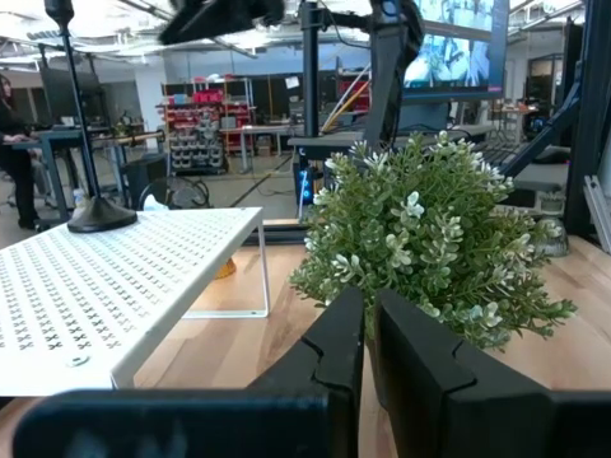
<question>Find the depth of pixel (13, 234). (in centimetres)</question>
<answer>286.9 centimetres.</answer>
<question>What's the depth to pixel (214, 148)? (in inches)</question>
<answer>161.5 inches from the camera.</answer>
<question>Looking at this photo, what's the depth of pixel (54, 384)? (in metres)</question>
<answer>0.193 metres.</answer>
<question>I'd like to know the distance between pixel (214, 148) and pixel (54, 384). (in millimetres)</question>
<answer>roughly 4076 millimetres</answer>
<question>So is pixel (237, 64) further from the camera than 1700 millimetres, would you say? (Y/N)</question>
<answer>Y</answer>
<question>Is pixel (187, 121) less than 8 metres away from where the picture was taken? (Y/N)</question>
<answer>Y</answer>
